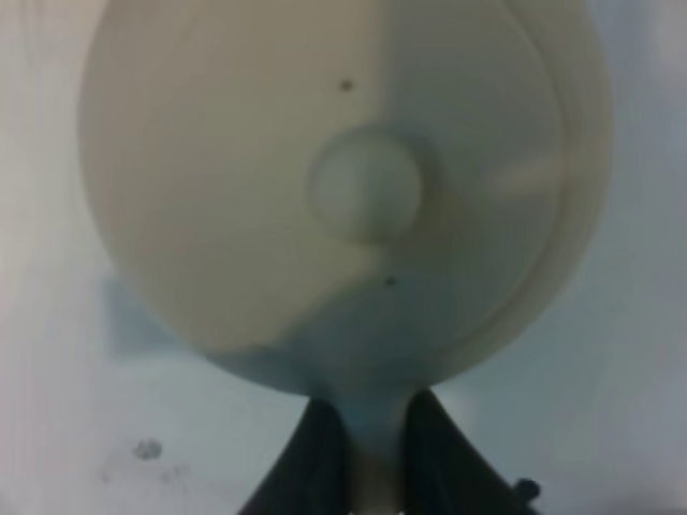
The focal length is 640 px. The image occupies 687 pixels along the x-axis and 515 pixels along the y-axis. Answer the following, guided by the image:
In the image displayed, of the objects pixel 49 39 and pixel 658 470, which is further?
pixel 658 470

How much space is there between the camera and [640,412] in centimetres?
19.9

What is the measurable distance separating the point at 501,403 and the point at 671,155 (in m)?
0.08

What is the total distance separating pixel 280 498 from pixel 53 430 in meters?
0.10

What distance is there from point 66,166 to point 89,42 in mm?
28

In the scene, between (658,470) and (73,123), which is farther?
(658,470)

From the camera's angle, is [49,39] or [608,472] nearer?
[49,39]

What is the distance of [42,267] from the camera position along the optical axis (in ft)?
0.50

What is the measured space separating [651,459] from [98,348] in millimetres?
167

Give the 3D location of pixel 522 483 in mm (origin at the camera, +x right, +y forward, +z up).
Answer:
(54, 196, -67)

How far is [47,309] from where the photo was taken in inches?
6.13

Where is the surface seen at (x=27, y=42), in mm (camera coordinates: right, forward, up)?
(-68, 143, 48)

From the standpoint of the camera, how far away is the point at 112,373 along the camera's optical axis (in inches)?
6.39

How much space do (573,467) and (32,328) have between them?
0.517 ft

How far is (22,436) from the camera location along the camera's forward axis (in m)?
0.16

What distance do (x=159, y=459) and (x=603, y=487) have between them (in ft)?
0.44

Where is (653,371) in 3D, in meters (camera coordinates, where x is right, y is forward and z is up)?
(0.094, 0.197, -0.033)

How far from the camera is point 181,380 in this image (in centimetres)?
16.6

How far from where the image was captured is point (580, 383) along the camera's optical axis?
193mm

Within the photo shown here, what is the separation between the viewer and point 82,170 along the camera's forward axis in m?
0.15

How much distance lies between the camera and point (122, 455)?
16.7 centimetres
